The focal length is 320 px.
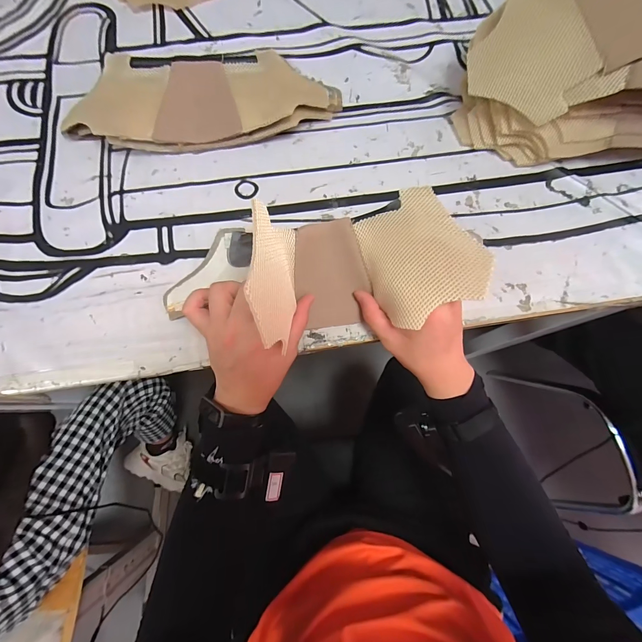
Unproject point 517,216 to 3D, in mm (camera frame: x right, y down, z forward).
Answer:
(253, -134, 410)

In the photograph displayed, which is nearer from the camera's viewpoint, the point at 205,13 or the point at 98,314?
the point at 98,314

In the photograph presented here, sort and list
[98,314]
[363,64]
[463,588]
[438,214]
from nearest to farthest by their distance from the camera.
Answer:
1. [438,214]
2. [98,314]
3. [463,588]
4. [363,64]

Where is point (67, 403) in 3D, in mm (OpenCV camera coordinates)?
(-493, 159, 619)

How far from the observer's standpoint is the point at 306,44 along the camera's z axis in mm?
476

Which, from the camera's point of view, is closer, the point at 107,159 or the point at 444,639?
the point at 444,639

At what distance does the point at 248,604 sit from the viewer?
0.50 m

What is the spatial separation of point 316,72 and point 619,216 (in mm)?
459

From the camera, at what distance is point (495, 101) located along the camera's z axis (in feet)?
1.32

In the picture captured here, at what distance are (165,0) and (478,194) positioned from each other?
554mm

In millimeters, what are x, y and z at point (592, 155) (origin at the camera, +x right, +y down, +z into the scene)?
(355, -216, 416)

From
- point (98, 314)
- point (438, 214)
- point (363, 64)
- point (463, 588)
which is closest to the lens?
point (438, 214)

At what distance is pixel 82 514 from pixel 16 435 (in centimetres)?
20.1

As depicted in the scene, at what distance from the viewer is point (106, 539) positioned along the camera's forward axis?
0.93 m

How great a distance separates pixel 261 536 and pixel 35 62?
819mm

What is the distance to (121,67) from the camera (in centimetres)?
41.4

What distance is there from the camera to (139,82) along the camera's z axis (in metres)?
0.41

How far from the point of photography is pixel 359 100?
45.9 centimetres

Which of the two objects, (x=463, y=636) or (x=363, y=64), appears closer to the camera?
(x=463, y=636)

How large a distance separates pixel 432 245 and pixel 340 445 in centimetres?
46.5

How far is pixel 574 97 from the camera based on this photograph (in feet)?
1.16

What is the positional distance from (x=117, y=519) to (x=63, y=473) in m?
0.54

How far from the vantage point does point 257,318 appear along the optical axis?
0.758ft
